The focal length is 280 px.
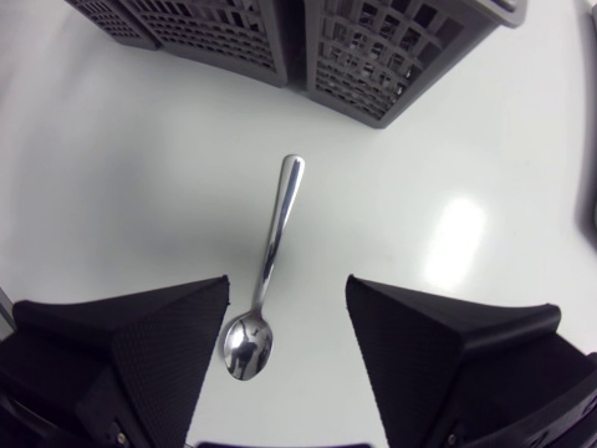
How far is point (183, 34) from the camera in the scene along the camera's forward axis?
115 mm

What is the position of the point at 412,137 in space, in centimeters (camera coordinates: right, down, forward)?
(6.8, -5.0, 15.2)

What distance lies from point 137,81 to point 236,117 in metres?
0.08

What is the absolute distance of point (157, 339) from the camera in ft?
0.20

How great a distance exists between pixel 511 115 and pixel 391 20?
0.507ft

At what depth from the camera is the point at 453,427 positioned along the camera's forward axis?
0.04 metres

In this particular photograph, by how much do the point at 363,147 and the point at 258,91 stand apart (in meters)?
0.07

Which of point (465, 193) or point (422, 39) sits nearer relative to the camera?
point (422, 39)

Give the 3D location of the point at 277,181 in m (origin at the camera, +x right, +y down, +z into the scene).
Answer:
(-0.011, -0.024, 0.157)

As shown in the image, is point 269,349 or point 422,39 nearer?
point 422,39

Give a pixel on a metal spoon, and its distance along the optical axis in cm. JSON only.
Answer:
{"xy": [277, 237], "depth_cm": 15.9}

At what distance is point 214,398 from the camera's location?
170mm

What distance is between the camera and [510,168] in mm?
151

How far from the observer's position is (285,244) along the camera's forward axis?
0.523ft

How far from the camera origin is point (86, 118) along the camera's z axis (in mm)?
158

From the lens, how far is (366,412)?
16.7 centimetres

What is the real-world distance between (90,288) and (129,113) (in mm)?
132
